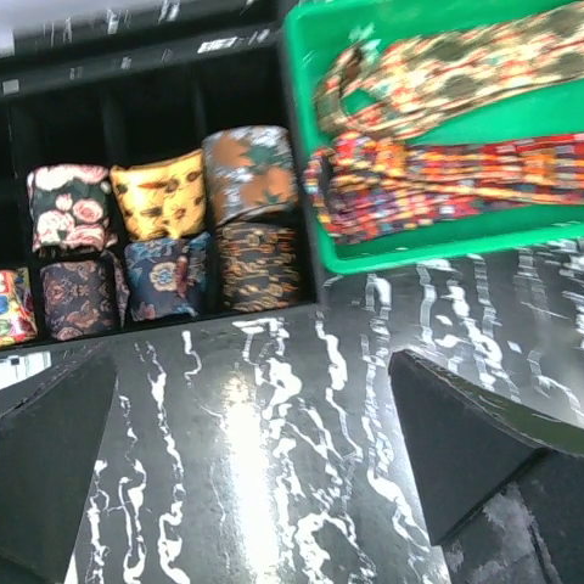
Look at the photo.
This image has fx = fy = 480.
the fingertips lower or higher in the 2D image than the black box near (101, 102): Lower
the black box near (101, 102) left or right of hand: Left
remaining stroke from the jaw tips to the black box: 0.339 meters
